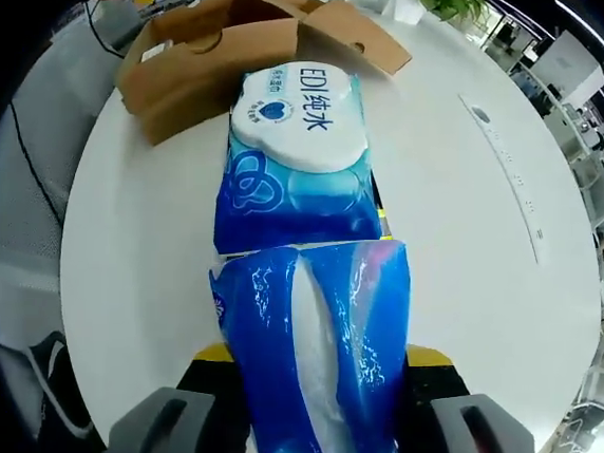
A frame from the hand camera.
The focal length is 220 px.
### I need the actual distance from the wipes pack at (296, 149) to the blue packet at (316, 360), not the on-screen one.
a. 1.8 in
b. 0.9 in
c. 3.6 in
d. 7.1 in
c.

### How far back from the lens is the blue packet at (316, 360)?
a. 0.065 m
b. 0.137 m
a.

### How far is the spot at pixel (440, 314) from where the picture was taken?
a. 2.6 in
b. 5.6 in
b.

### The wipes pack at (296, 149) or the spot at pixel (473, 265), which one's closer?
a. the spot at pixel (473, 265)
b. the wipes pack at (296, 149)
b.

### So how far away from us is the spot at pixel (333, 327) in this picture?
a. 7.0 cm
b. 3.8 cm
a.

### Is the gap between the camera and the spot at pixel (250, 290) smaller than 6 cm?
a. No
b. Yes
a.

